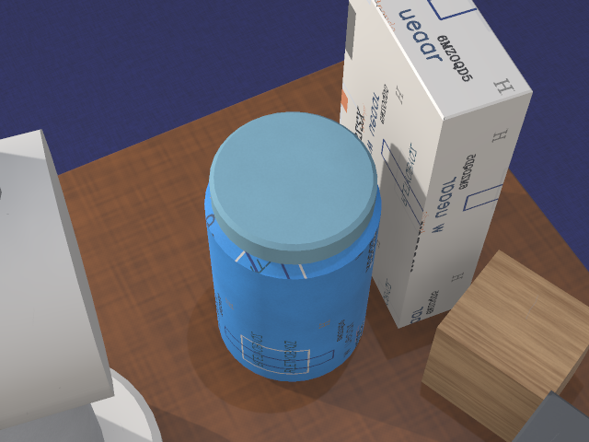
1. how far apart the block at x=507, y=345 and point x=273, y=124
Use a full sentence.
A straight line from the block at x=507, y=345 to point x=273, y=124 would be 6 inches long.
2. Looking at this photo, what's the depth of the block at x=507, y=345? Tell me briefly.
The depth of the block at x=507, y=345 is 18 inches.
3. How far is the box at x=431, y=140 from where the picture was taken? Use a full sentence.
The box at x=431, y=140 appears at a camera distance of 16 inches.
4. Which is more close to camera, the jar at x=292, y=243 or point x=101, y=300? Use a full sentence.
In this photo, of the jar at x=292, y=243 and point x=101, y=300, the one closer to the camera is the jar at x=292, y=243.
